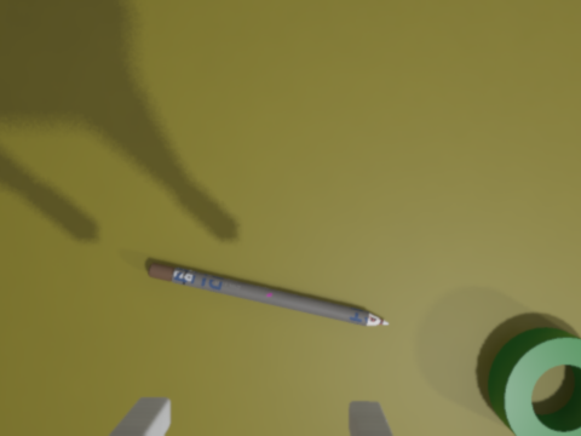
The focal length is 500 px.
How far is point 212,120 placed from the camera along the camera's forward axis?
0.790 ft

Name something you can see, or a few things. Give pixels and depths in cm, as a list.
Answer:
- pen [263, 294]: 23.8 cm

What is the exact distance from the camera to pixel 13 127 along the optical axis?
23.9cm

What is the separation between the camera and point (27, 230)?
241 millimetres

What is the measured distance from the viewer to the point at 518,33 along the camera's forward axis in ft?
0.80

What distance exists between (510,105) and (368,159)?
0.07 metres

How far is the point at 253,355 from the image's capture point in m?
0.25

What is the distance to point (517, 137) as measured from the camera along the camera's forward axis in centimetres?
24.5

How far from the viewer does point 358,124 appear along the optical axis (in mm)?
243

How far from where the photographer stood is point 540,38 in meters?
0.24

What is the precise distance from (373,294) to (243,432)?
9.3cm

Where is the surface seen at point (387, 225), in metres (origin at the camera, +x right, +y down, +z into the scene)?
(0.048, 0.004, 0.245)

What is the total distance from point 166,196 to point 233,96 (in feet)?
0.19

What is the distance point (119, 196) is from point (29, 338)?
8.0 cm

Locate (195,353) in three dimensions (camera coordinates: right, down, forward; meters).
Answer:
(-0.046, 0.066, 0.245)
